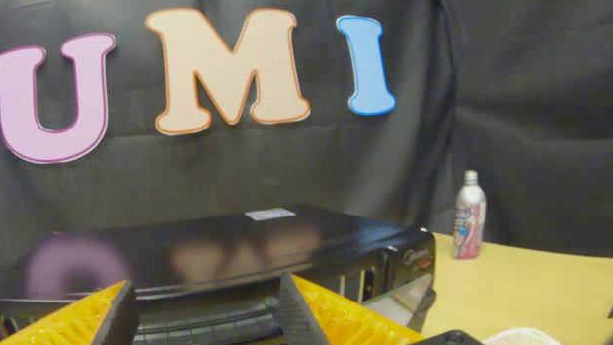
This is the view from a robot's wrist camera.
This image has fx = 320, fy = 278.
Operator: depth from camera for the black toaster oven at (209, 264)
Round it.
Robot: 20 centimeters
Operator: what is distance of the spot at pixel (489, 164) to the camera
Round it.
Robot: 92 centimeters
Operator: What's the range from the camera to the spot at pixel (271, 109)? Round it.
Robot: 69 centimeters
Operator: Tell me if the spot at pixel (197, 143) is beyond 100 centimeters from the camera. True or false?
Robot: False
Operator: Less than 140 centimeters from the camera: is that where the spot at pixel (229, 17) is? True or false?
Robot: True
